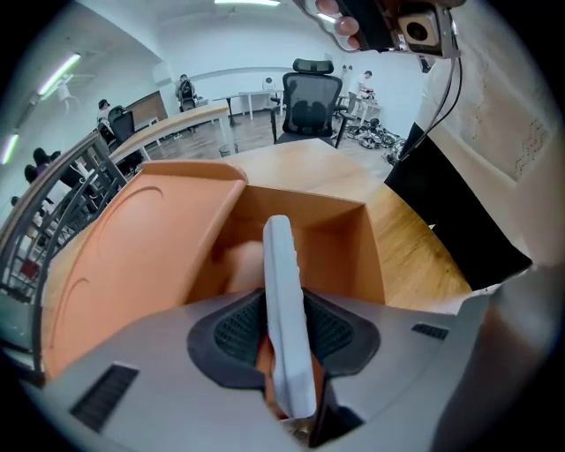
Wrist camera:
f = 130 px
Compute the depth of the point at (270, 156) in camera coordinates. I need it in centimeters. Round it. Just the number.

29

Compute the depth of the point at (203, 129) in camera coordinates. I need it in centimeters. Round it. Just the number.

289

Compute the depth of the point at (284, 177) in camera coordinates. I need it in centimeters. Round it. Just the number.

25

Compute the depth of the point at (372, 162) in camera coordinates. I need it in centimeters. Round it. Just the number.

201

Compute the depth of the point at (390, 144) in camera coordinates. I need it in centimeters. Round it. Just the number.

251

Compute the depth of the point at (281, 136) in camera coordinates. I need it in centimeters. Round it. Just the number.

118

